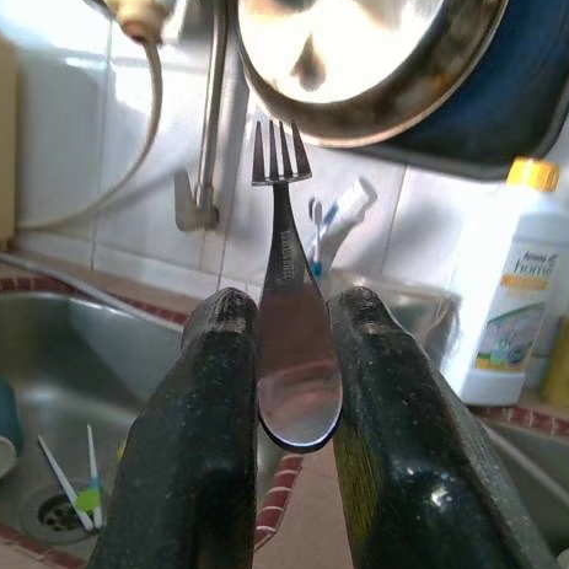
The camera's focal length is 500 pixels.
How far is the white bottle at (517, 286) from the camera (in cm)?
43.4
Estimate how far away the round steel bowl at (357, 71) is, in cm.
46.9
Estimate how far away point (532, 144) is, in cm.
44.1
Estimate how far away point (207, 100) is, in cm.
54.5
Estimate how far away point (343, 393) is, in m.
0.082
